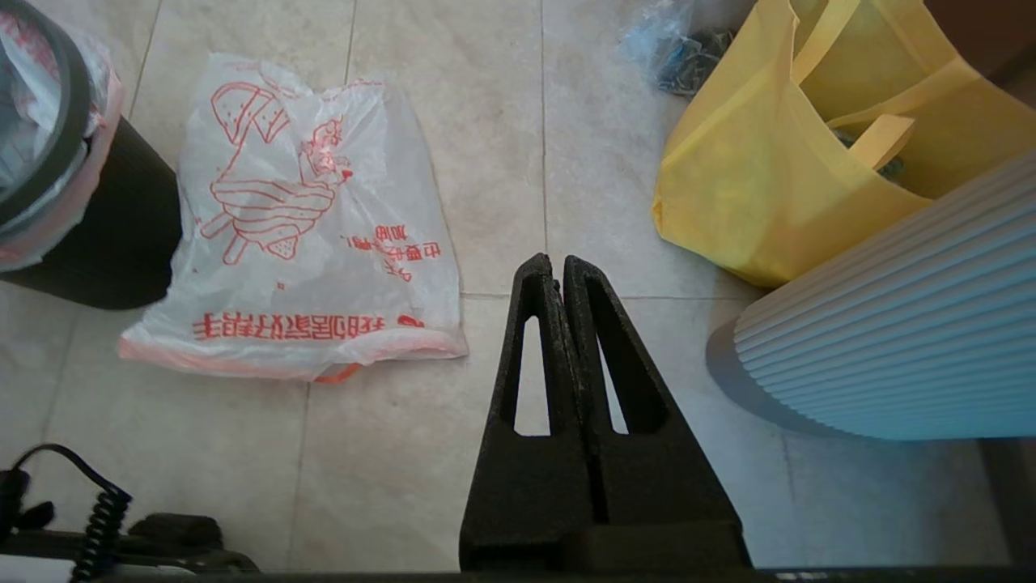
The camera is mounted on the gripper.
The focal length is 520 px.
What's the actual width across the new bag located at x=299, y=235 in centimetres? Digits only.
31.7

Find the distance between the new bag located at x=299, y=235 and the pale ribbed cylinder located at x=898, y=324. I need it in centimetres. Digits only.
59.6

How far away does the pale ribbed cylinder located at x=898, y=324 sit from the point where this was shot in centimetres? Digits only.
38.2

